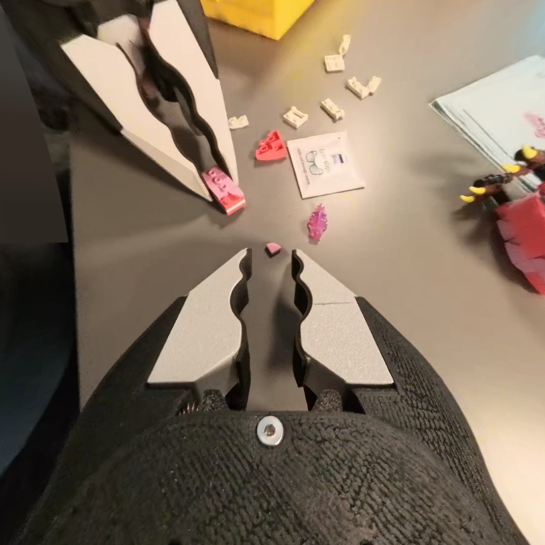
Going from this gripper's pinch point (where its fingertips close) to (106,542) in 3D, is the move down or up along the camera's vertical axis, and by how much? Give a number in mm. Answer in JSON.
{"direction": "down", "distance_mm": 57}

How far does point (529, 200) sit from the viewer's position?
140mm

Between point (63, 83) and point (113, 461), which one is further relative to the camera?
point (63, 83)

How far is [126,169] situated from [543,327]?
313mm

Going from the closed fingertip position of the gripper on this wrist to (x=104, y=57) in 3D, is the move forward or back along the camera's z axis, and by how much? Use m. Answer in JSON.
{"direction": "back", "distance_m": 0.031}

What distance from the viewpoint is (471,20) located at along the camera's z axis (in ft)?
0.786

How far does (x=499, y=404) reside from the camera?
129 mm

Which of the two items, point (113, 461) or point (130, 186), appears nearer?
point (113, 461)

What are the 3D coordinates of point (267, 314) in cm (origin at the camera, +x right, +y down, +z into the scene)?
(-0.3, 2.7, 14.7)

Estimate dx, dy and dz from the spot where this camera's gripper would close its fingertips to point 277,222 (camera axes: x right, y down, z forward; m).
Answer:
(0.004, -0.024, 0.016)

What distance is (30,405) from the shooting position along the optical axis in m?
0.186

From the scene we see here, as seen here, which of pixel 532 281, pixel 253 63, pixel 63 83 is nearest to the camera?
pixel 63 83

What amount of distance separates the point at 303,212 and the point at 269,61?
174 mm

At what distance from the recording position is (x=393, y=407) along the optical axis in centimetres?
5.8

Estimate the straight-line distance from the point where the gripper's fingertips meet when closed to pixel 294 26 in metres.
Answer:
0.264

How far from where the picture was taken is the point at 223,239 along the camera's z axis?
0.165m

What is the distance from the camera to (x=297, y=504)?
0.040 m

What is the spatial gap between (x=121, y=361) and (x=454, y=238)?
20.4cm

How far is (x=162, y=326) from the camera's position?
82 millimetres

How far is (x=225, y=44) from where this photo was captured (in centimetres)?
23.5

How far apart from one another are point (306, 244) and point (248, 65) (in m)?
0.199

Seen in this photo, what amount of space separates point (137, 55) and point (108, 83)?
42 millimetres

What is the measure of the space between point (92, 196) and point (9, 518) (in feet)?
0.852

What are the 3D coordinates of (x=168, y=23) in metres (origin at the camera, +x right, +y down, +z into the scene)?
(-0.059, -0.140, 0.129)

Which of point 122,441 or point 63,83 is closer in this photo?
point 122,441

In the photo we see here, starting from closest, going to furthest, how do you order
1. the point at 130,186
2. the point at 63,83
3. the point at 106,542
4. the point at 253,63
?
the point at 106,542 < the point at 63,83 < the point at 130,186 < the point at 253,63

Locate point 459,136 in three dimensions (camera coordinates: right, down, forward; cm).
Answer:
(15.6, -11.3, 19.1)
